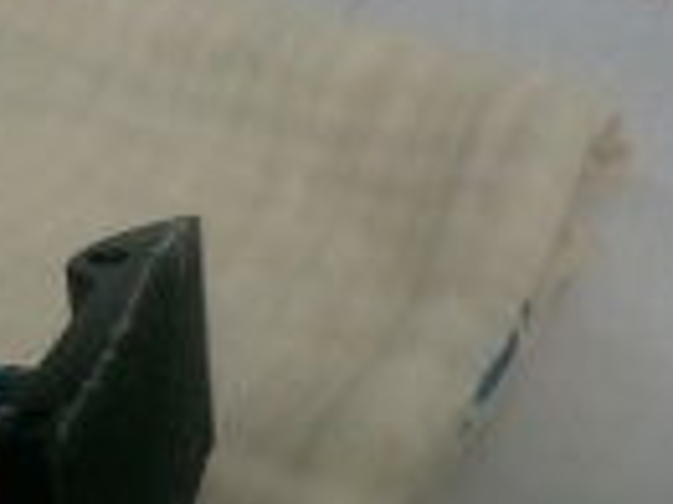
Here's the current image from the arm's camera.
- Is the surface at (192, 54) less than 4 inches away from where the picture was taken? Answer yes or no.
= No
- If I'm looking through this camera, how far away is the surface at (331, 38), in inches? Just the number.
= 6.0
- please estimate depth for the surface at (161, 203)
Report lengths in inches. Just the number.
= 5.8
